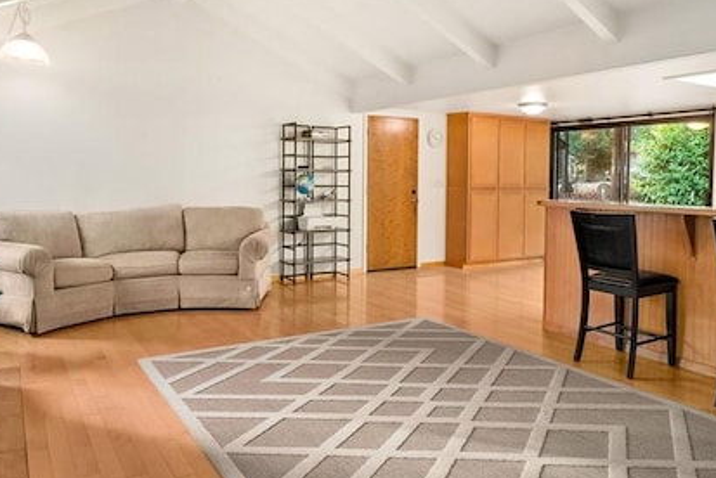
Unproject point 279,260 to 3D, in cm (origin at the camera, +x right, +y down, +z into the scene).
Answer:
(-92, 24, 710)

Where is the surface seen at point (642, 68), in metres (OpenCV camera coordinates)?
(2.03, -1.22, 4.14)

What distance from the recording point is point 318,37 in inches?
252

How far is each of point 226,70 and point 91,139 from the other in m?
1.63

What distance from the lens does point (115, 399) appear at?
3405 mm

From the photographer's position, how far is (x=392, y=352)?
4.25 meters

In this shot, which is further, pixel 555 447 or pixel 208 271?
pixel 208 271

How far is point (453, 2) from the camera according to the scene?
15.3ft

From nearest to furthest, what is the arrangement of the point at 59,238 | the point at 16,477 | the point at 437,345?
1. the point at 16,477
2. the point at 437,345
3. the point at 59,238

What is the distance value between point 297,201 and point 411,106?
5.82 ft

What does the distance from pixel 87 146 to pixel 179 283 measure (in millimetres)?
1710

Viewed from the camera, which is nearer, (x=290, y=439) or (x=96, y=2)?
(x=290, y=439)

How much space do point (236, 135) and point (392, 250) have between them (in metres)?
2.56

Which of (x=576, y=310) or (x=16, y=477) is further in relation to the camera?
(x=576, y=310)

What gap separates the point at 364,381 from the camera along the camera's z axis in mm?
3666

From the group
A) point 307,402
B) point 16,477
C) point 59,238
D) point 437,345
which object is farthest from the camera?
point 59,238

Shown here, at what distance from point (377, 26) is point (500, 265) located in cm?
399

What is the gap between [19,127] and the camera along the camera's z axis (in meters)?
5.50

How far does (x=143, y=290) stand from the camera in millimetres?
5355

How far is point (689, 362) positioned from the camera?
395 centimetres

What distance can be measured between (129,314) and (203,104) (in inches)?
95.6

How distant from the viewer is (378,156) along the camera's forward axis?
25.1 feet

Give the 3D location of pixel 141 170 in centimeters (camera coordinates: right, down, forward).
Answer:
(-225, -72, 616)
